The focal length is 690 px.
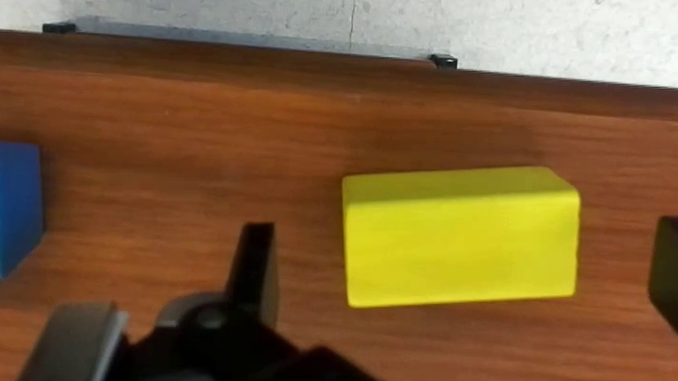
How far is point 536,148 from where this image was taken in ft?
0.67

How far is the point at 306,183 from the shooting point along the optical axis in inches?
8.16

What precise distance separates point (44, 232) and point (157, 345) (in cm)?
11.3

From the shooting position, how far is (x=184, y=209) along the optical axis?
0.21 meters

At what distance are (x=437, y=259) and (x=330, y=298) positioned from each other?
0.05 m

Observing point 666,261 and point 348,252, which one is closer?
point 666,261

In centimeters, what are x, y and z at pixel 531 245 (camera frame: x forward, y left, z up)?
(18.0, -5.0, -1.4)

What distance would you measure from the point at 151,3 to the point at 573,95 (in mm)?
841

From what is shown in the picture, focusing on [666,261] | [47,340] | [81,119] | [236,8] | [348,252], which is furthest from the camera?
[236,8]

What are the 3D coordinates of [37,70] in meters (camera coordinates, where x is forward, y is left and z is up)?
(0.200, 0.086, 0.035)

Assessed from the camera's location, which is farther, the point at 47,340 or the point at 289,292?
the point at 289,292

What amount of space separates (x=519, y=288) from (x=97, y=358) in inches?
4.57

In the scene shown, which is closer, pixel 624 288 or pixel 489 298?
pixel 489 298

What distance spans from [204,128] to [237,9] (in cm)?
78.2

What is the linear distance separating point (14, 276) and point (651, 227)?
19.4cm

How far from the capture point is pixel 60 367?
4.00 inches

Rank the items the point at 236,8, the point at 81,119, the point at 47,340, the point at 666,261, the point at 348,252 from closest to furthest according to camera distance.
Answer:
the point at 47,340 → the point at 666,261 → the point at 348,252 → the point at 81,119 → the point at 236,8

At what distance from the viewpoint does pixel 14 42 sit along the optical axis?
20.6 cm

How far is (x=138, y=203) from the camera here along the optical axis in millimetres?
209

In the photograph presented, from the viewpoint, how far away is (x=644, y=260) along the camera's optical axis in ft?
0.70

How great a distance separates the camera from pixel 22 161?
0.645ft

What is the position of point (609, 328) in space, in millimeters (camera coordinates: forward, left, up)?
(219, -85, -44)

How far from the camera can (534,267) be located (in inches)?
7.17
